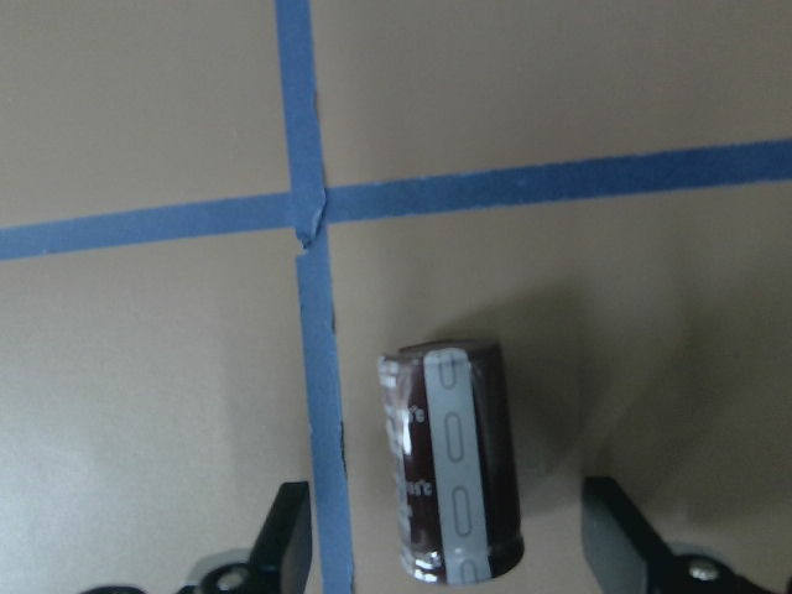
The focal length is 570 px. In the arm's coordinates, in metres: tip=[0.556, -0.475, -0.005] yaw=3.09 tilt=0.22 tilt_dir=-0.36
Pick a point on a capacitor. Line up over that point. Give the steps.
Capacitor: pixel (447, 459)
Going straight down, the gripper lands at: (443, 504)
Error right in the picture ≈ 0.006 m
Error up in the picture ≈ 0.024 m
Picture right, in the arm's axes = (cos(yaw), sin(yaw)) = (cos(3.09), sin(3.09)) = (-0.999, 0.052)
Picture up, in the arm's axes = (-sin(yaw), cos(yaw)) = (-0.052, -0.999)
Move = error right × picture right + error up × picture up = 0.006 × (-0.999, 0.052) + 0.024 × (-0.052, -0.999) = (-0.007, -0.024) m
Target = tip + move = (0.556, -0.475) + (-0.007, -0.024) = (0.549, -0.499) m
Distance to move = √((-0.007)² + (-0.024)²) = 0.025 m
Lined up before the move (within 0.02 m)? 0.025 ≥ 0.02, so no
